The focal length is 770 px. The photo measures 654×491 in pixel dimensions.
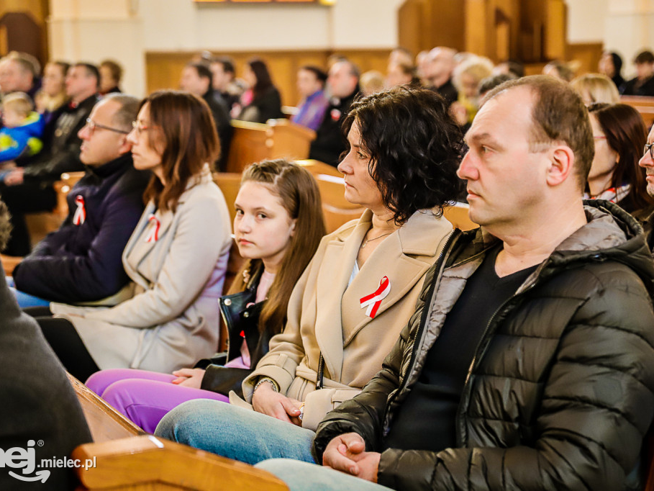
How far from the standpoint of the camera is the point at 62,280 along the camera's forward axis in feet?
10.1

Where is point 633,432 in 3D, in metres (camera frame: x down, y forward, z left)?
(0.33, 1.35, -0.54)

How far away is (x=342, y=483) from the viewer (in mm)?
1519

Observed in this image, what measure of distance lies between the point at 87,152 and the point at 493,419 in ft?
7.71

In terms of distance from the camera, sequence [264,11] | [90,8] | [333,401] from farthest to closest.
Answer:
[264,11] → [90,8] → [333,401]

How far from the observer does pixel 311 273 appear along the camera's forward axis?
2.26 m

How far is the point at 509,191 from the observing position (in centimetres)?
153

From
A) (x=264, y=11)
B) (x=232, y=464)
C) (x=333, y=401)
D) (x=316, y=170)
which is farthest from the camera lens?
(x=264, y=11)

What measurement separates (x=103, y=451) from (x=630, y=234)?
1.05m

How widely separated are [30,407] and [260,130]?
188 inches

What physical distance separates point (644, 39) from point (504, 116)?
35.7 feet

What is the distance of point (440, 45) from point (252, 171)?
11.2 m

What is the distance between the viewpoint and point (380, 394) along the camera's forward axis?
1.76 m

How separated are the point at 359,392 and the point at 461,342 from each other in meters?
0.40

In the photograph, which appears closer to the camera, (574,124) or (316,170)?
(574,124)

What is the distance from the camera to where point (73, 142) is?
5842mm

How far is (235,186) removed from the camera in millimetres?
3501

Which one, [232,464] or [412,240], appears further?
[412,240]

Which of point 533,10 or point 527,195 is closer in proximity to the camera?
point 527,195

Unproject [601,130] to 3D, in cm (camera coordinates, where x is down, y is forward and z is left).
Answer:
(-42, 284, -101)

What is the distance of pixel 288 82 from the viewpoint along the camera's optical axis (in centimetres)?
1339

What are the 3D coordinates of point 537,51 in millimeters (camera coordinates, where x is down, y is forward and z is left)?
(-3273, 13005, -3546)

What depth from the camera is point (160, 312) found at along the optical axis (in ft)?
9.28
